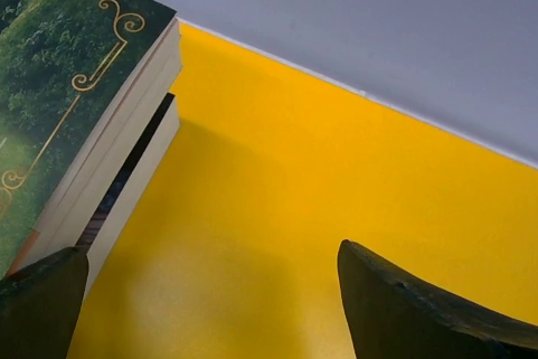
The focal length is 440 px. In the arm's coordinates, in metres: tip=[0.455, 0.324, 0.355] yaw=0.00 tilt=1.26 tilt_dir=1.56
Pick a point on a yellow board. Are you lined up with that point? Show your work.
Yellow board: pixel (213, 352)
Spot straight below the gripper: (210, 280)
Gap right in the image ≈ 0.001 m
Gap up in the image ≈ -0.029 m
Image right, in the arm's axes = (cos(yaw), sin(yaw)) = (cos(0.00), sin(0.00)) = (1.000, 0.000)
Image up, in the arm's axes = (-sin(yaw), cos(yaw)) = (0.000, 1.000)
Move = gap right × image right + gap up × image up = 0.001 × (1.000, 0.000) + (-0.029) × (0.000, 1.000) = (0.001, -0.029) m
Target = tip + move = (0.455, 0.324) + (0.001, -0.029) = (0.456, 0.295) m
Distance to move = √(0.001² + (-0.029)²) = 0.029 m
Lined up (within 0.02 m)? 0.029 ≥ 0.02, so no
